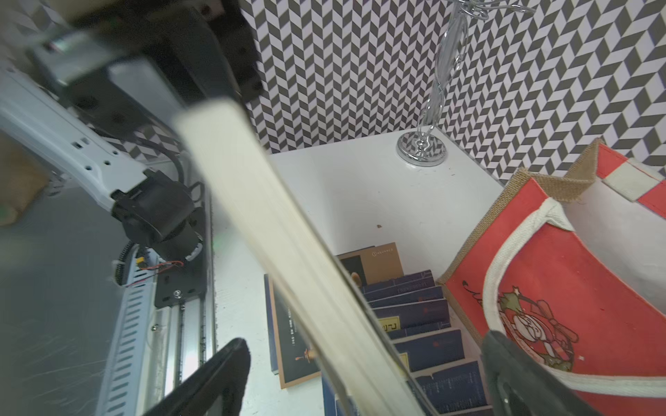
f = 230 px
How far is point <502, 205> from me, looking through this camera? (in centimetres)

27.2 cm

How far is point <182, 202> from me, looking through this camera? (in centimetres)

37.4 cm

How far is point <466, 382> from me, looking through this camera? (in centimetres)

7.8 cm

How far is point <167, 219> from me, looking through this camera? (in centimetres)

35.4 cm

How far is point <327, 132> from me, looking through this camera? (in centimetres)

73.2 cm

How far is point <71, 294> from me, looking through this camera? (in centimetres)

38.3 cm

